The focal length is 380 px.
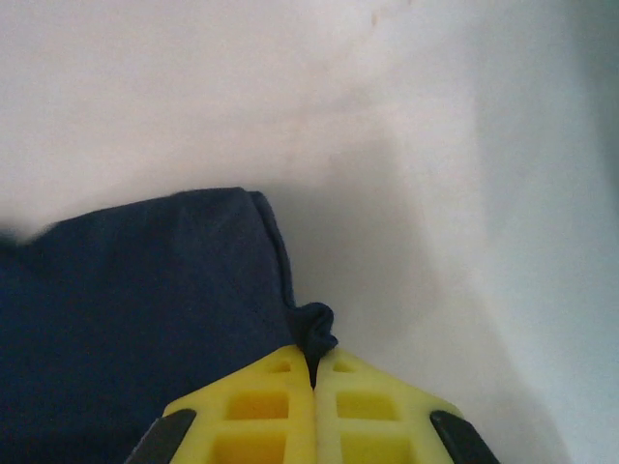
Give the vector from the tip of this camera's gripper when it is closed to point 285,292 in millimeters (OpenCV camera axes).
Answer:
(-12, -4, 92)

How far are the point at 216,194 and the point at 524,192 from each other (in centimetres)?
14.6

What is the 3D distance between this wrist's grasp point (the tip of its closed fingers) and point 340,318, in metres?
0.103

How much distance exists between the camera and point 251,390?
0.234 ft

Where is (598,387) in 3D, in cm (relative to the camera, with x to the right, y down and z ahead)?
(14.2, 7.6, 18.4)

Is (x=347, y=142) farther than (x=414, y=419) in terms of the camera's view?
Yes

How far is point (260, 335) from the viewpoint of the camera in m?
0.187

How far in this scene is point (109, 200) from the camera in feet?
0.660

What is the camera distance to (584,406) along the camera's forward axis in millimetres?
186

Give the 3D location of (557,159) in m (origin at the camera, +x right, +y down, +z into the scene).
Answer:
(0.113, -0.033, 0.170)

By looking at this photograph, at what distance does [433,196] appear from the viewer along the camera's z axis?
0.589 feet

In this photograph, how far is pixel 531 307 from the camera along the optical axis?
18.2 cm

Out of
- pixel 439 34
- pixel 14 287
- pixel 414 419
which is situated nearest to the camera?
pixel 414 419

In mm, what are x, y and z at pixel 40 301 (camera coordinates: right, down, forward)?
(-147, 38, 207)

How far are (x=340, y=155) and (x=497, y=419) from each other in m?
0.156

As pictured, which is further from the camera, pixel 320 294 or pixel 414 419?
pixel 320 294

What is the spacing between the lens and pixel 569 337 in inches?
7.16

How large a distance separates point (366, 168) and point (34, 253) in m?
0.185

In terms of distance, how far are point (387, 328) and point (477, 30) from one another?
144 millimetres

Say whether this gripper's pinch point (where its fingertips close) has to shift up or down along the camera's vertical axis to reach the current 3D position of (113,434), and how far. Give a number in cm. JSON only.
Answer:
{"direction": "down", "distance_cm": 7.8}

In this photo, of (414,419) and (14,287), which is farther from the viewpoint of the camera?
(14,287)

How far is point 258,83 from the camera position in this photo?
0.182 meters

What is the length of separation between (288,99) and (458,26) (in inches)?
3.23

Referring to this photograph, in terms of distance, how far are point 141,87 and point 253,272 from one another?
10.9 cm

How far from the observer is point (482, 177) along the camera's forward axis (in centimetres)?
17.5

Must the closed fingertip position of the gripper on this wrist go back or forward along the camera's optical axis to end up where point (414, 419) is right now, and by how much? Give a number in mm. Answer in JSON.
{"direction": "back", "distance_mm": 33}

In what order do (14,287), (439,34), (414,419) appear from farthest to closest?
1. (14,287)
2. (439,34)
3. (414,419)
